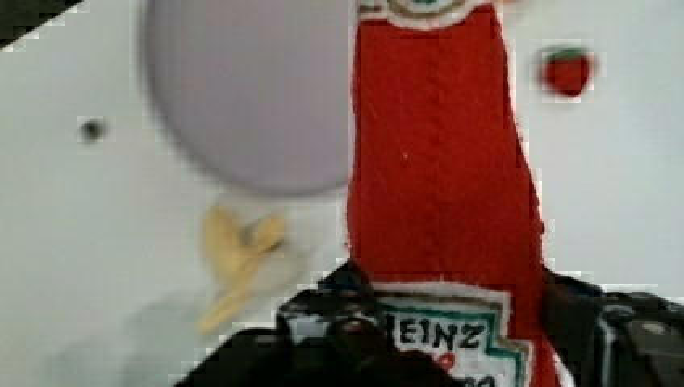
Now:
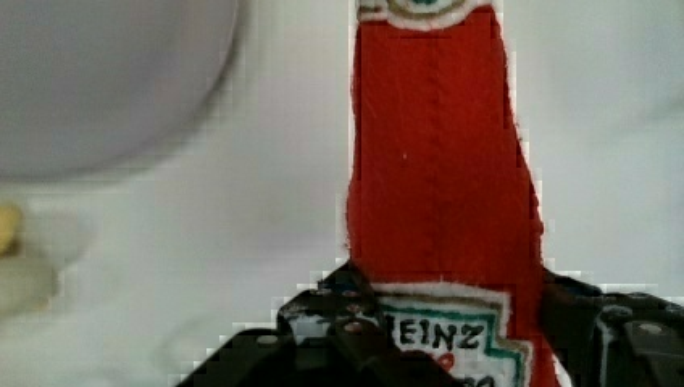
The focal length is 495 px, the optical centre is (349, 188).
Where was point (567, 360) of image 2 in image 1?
on the gripper
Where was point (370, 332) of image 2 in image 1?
on the gripper
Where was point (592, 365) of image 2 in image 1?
on the gripper
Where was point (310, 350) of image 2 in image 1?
on the gripper
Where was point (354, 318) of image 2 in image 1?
on the gripper
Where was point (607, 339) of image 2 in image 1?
on the gripper
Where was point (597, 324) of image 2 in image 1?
on the gripper
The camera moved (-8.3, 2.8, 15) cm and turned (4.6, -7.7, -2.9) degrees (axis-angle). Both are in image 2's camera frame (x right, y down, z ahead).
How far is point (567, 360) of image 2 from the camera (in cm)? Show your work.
Match in image 1: it moves with the camera, so can't triangulate
Estimated depth: about 13.8 cm
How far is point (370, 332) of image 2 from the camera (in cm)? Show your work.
Match in image 1: it moves with the camera, so can't triangulate
Estimated depth: about 10.7 cm
